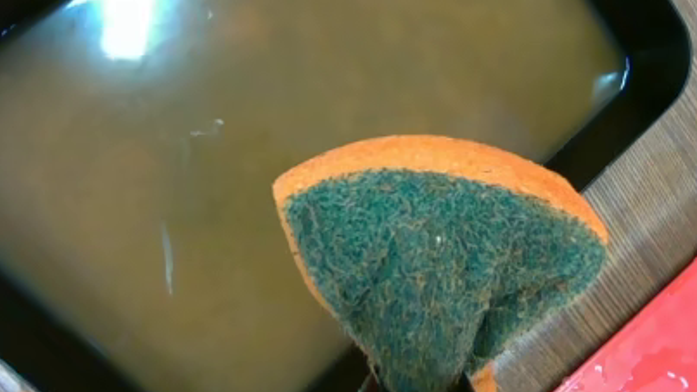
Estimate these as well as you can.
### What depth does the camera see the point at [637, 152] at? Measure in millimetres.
269

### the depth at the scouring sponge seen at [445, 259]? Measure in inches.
3.1

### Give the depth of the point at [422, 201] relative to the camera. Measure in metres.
0.079

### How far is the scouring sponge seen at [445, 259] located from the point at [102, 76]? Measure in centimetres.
17.8

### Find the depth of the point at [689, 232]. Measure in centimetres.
27.8

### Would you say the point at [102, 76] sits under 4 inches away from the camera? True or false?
False

